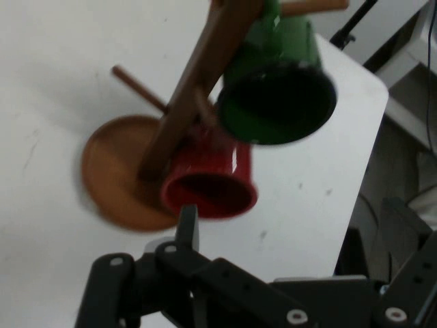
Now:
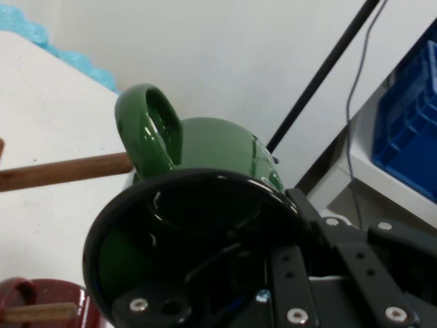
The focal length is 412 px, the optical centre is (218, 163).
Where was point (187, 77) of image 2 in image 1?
out of view
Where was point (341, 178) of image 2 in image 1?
[406, 62]
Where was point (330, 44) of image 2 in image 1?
out of view
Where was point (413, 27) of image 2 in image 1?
out of view
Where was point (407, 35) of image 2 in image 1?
out of view
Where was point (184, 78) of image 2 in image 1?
out of view
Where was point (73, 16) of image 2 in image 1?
out of view
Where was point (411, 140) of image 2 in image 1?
out of view
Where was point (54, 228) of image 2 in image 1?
hidden
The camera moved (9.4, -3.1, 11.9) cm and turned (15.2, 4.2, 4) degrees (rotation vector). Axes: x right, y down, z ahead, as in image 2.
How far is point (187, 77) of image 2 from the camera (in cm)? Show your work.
In image 1: out of view, so can't triangulate
Depth ≈ 109.7 cm
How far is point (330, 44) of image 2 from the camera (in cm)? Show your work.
In image 1: out of view, so can't triangulate
Depth ≈ 93.1 cm
